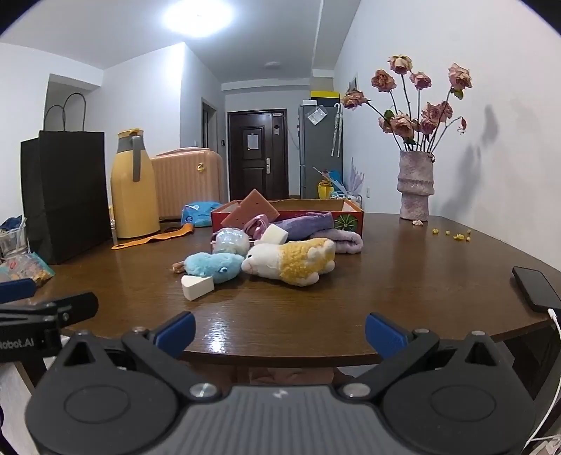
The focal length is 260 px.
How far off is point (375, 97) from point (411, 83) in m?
0.693

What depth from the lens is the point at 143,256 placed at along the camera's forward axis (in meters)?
0.492

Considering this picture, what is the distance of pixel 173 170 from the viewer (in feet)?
2.607

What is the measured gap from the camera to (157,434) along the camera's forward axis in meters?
0.037

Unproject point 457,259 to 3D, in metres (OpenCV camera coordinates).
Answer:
(0.351, 0.012, 0.437)

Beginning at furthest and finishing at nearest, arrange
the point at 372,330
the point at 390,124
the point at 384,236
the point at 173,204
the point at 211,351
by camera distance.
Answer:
the point at 173,204
the point at 390,124
the point at 384,236
the point at 211,351
the point at 372,330

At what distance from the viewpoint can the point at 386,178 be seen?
1.632 meters

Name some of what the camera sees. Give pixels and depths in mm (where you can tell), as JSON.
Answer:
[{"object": "white wedge sponge", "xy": [196, 286], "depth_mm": 323}, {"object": "red cardboard box", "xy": [315, 209]}]

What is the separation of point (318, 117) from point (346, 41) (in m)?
1.115

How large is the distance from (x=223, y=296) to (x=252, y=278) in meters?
0.062

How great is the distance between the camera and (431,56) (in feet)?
2.482

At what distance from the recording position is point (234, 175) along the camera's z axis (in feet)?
16.246

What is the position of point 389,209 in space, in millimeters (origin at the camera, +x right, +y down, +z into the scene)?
(717, -289, 1613)

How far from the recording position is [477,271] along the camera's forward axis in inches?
14.73

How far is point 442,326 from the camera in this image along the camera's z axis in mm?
239

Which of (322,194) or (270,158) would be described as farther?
(270,158)

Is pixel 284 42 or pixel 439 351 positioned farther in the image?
pixel 284 42

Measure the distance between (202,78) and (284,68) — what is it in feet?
4.608
